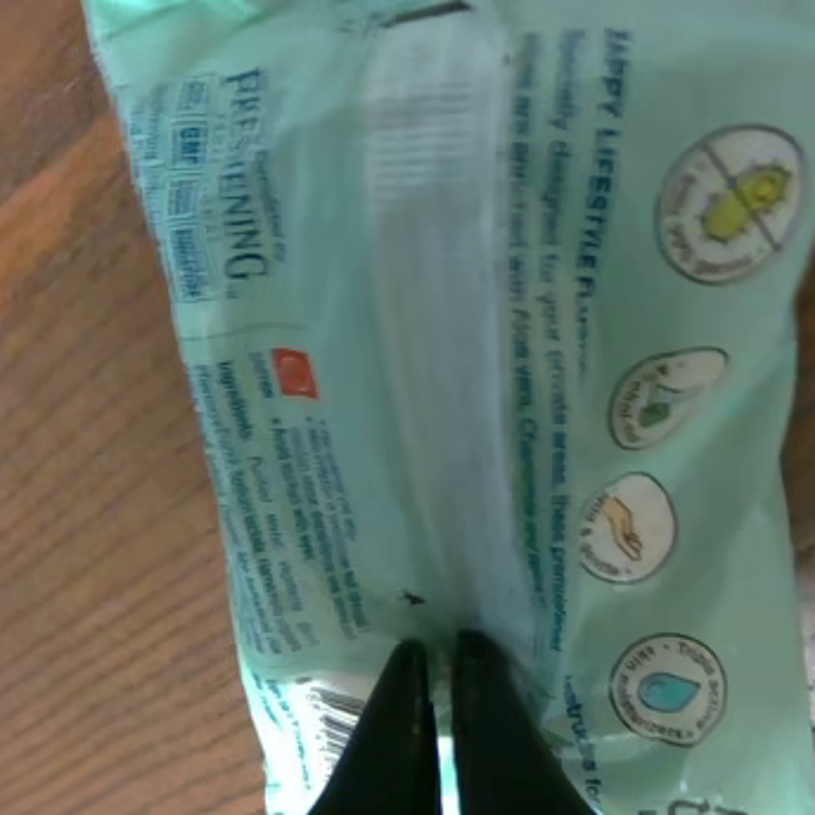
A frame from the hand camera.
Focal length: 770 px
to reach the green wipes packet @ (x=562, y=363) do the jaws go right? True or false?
True.
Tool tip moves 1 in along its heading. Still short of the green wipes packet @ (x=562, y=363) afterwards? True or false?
False.
